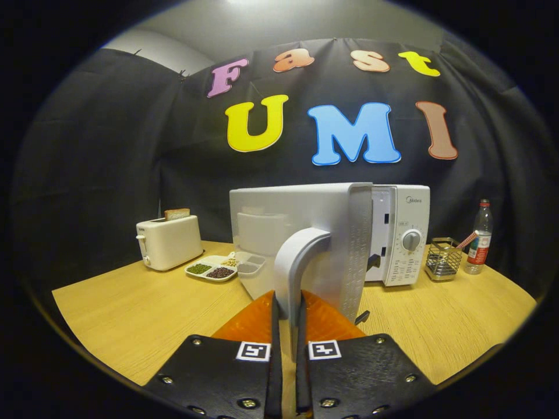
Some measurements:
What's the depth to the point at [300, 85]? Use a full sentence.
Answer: The camera is separated from the point at [300, 85] by 681 mm.
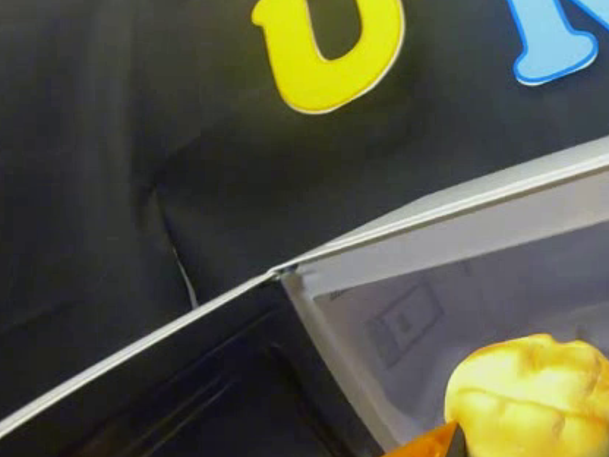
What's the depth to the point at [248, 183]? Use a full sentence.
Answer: The camera is separated from the point at [248, 183] by 882 mm.
